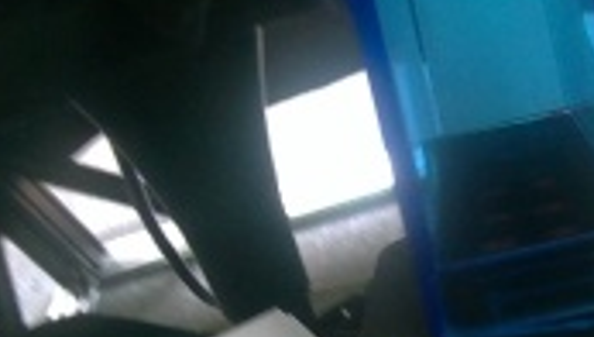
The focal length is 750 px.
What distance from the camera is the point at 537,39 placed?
0.07 meters

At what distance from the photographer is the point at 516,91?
75mm

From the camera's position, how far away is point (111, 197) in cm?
142.1

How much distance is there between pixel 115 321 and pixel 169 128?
0.10m

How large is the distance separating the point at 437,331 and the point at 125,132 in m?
0.36

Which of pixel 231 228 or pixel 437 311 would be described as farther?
pixel 231 228

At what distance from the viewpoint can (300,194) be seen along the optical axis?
1.38 metres

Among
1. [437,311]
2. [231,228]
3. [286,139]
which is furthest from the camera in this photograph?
[286,139]

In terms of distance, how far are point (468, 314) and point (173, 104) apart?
341mm

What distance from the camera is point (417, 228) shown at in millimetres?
77

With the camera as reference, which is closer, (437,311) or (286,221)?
(437,311)

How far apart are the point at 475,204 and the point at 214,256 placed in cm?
40.5

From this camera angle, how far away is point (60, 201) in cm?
146.7

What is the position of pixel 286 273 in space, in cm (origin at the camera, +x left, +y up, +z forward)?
(0.5, -6.7, 48.5)

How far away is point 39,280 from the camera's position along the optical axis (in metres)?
1.44

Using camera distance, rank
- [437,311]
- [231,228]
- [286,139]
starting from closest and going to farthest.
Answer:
[437,311]
[231,228]
[286,139]

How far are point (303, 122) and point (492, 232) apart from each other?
145.4 cm

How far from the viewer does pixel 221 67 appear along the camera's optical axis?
1.302ft

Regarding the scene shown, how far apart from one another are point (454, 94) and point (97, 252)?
4.877 feet

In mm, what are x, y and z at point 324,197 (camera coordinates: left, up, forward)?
(-52, -52, 1338)

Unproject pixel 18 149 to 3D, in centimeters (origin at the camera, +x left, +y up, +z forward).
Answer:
(44.4, 2.5, 136.0)

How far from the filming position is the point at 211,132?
1.379ft
